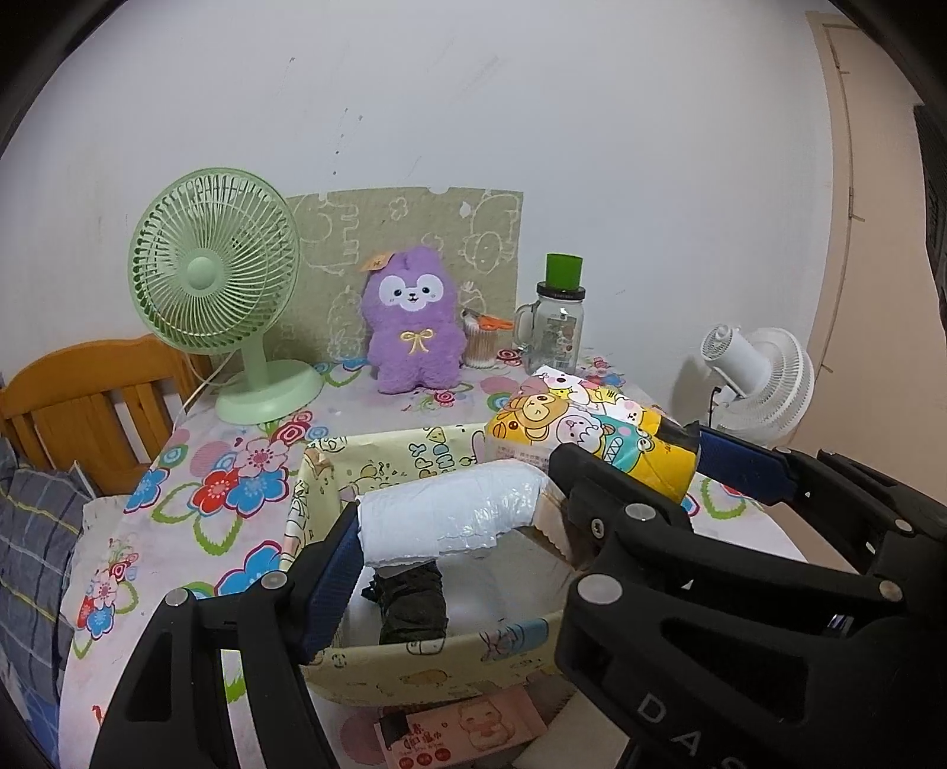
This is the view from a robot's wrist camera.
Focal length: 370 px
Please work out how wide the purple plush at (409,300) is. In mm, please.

about 123 mm

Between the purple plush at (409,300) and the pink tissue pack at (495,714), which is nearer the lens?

the pink tissue pack

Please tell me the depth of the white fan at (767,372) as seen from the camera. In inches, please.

about 23.1 in

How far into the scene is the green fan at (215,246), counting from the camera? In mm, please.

about 266 mm

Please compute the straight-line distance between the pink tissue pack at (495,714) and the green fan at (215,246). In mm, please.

about 449 mm

